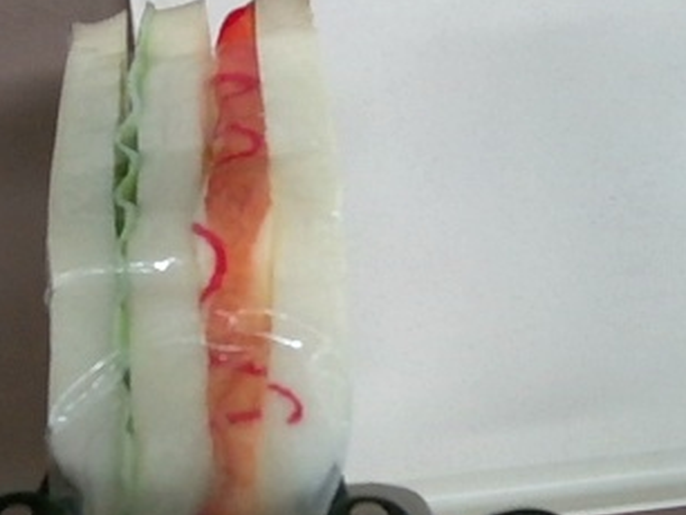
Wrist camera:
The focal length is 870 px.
closest to lens, the sandwich at (198, 354) or the tray at (624, 153):
The sandwich.
viewer distance to pixel (521, 227):
34cm.
pixel (523, 330) range from camera:
36cm.
pixel (536, 218) distance to camera:
34cm.
pixel (581, 303) depth from viewpoint:
36cm.
